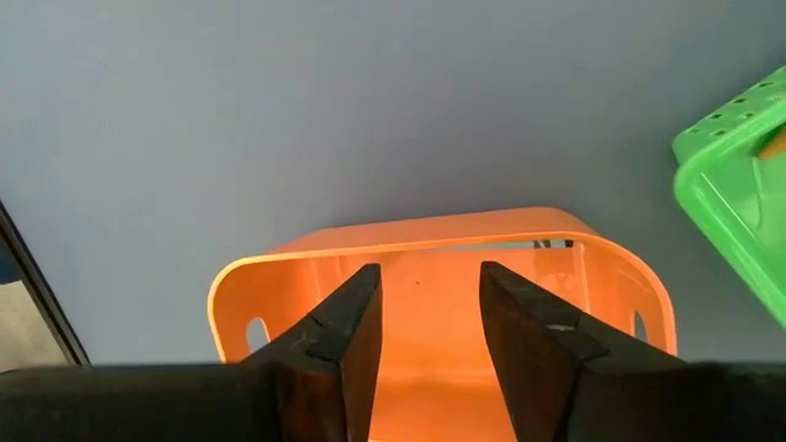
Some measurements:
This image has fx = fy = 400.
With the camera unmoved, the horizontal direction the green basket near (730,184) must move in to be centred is left.
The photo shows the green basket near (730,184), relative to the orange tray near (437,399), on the right.
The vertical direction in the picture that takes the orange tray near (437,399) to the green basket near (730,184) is up.
